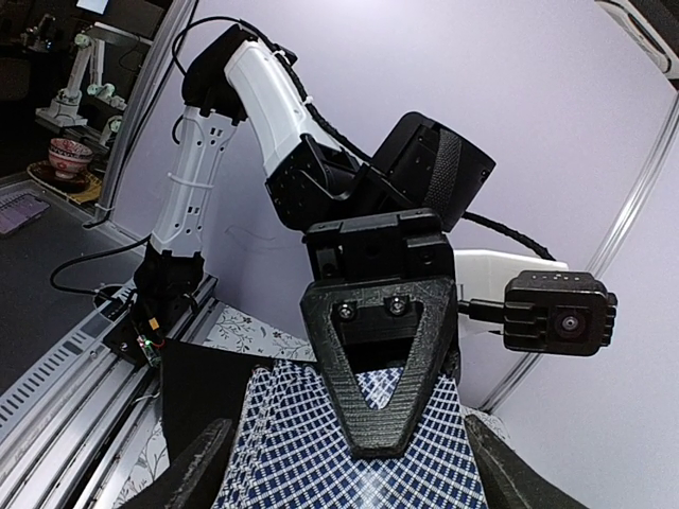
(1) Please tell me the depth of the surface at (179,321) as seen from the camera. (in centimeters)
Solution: about 55 centimeters
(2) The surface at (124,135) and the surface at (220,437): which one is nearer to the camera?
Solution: the surface at (220,437)
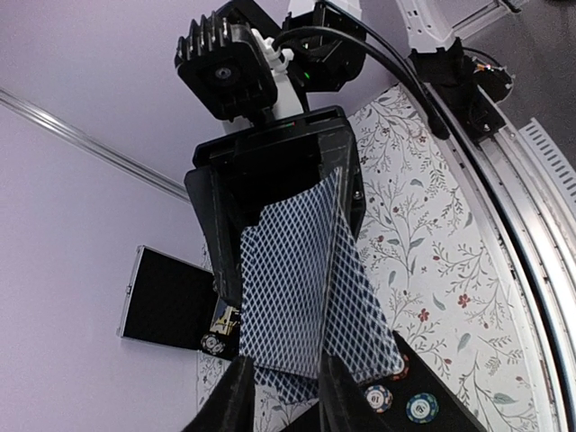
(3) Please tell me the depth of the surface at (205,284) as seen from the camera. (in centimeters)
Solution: about 72 centimeters
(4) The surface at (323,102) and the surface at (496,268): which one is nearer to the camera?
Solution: the surface at (496,268)
